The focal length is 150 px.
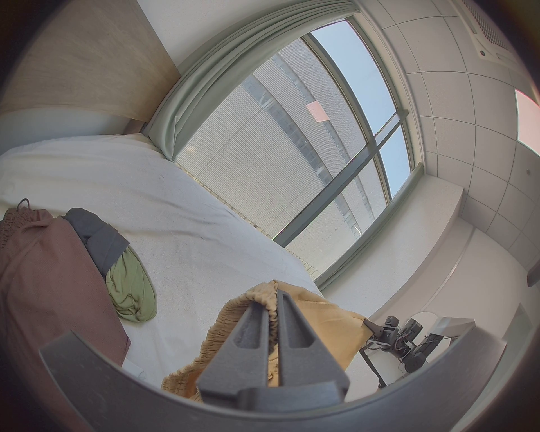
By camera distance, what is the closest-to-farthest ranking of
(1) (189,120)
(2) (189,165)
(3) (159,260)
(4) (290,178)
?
1. (3) (159,260)
2. (1) (189,120)
3. (2) (189,165)
4. (4) (290,178)

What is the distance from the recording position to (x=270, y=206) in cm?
146.2

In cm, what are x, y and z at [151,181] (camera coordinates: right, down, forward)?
(-51.2, -14.9, 51.3)

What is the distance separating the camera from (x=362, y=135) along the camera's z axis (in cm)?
140.2

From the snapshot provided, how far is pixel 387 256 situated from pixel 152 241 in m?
2.335

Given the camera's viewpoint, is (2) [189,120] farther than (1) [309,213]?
No

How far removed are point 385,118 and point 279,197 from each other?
1.831 metres

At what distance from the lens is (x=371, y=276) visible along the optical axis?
160.1 cm

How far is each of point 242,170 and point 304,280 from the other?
1.098 meters

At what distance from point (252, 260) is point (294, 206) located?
3.043ft

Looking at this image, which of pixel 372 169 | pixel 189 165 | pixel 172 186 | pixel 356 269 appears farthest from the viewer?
pixel 356 269

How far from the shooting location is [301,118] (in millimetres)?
1149

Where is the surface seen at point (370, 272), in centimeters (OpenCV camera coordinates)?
(135.6, 76.3, 163.6)

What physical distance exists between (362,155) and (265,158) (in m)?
1.159

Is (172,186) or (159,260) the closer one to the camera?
(159,260)

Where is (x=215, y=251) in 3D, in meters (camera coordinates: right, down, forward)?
(-0.223, 0.144, 0.561)

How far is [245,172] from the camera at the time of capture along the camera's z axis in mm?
1225

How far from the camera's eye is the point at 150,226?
0.361 meters

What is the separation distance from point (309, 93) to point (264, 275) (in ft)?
4.935

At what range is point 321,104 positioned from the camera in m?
1.127

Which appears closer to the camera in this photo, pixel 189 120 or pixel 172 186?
pixel 172 186

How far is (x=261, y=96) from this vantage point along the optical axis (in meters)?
0.963

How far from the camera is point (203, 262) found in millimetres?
455
